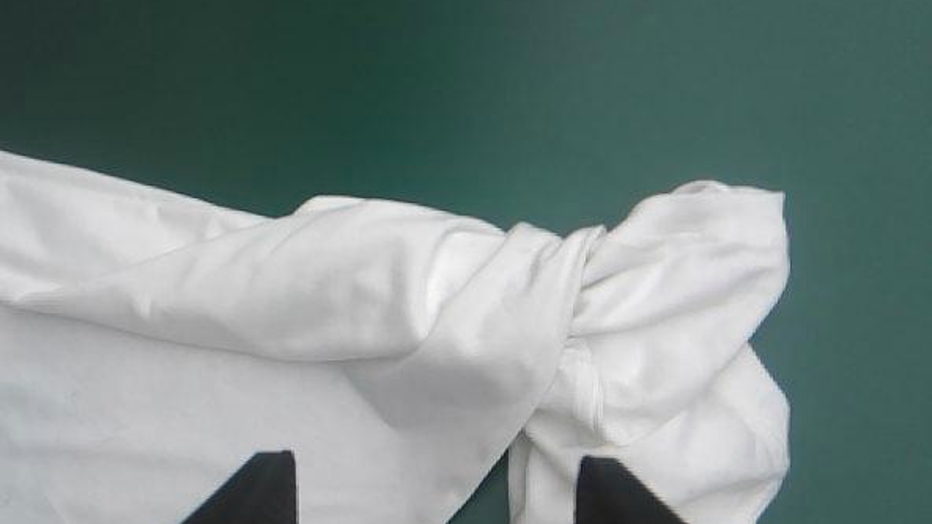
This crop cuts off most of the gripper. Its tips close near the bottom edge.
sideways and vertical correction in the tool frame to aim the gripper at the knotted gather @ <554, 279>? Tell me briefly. The gripper should go 5.3 centimetres right and 3.4 centimetres down.
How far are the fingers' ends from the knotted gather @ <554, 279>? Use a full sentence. The distance from the fingertips to the knotted gather @ <554, 279> is 22.1 centimetres.
